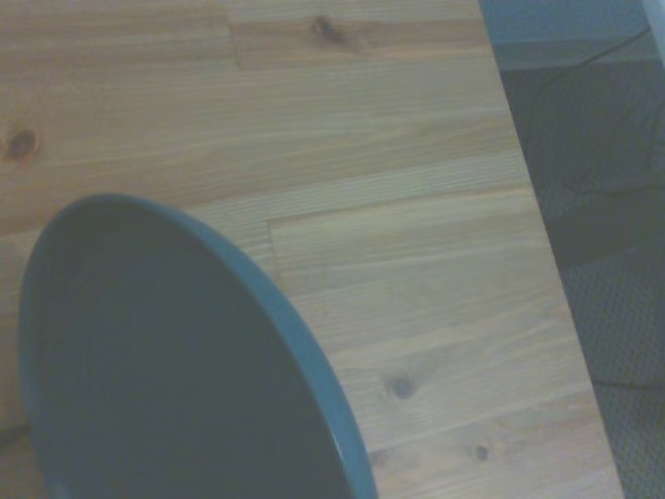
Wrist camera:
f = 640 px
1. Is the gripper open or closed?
Can't tell; no gripper fingers are clearly visible.
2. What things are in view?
A wooden tabletop, a dark rounded object with a blue rim, cables, and a grey floor.
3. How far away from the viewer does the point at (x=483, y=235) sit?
approximately 16.0 inches
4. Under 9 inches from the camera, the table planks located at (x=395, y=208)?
no
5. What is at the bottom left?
It is a smooth, dark grey rounded object with a blue edge, possibly a dish or part of the gripper.
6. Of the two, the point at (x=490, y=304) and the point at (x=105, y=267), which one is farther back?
the point at (x=490, y=304)
